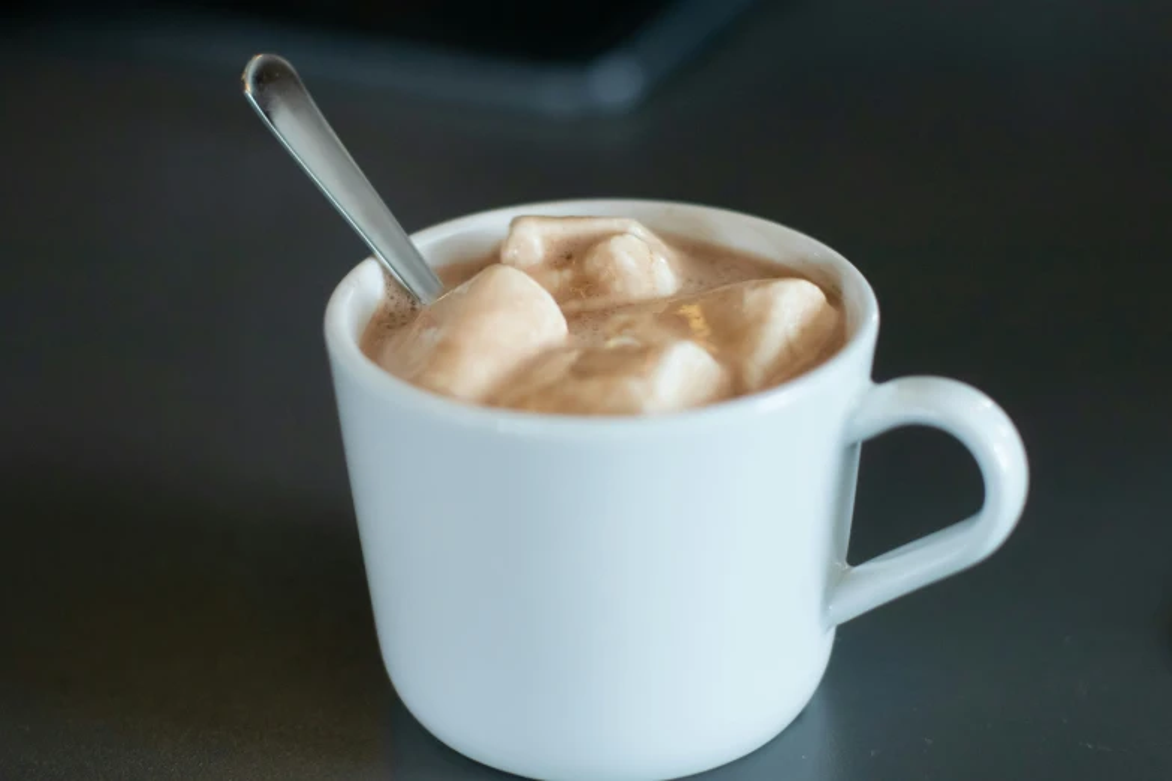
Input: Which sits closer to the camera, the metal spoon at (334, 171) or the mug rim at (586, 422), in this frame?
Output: the mug rim
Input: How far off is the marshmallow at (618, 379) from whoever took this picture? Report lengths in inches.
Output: about 12.1 inches
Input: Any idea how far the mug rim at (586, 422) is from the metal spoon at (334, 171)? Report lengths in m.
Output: about 0.079 metres
